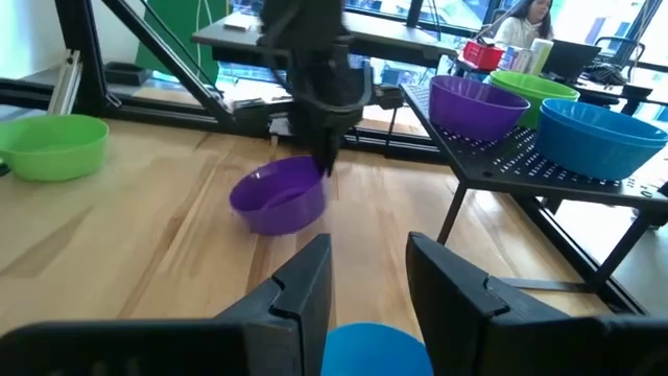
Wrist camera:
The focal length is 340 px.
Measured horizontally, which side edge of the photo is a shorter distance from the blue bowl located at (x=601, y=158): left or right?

Right

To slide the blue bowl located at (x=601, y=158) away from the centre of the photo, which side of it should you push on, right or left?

Left

